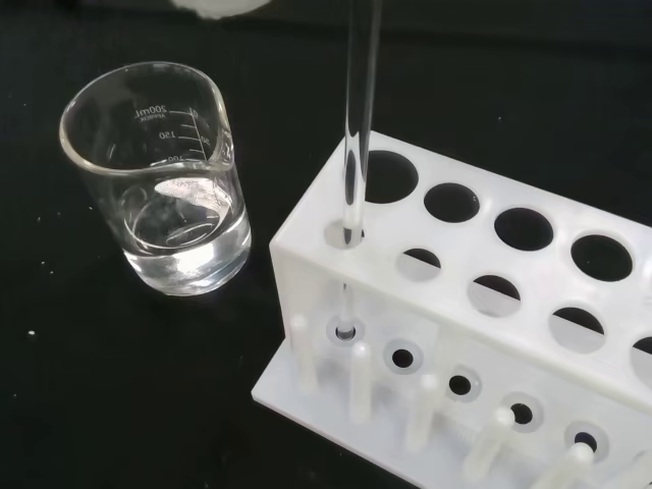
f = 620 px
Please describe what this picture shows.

A glass beaker holding a small amount of clear liquid stands beside a white plastic rack with round holes, in which a slender transparent glass piece is positioned upright.

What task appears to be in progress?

Placing glassware into or removing it from a rack

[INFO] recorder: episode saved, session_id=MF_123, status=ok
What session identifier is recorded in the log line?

MF_123

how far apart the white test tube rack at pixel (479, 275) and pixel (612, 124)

215 mm

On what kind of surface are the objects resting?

A dark, black tabletop

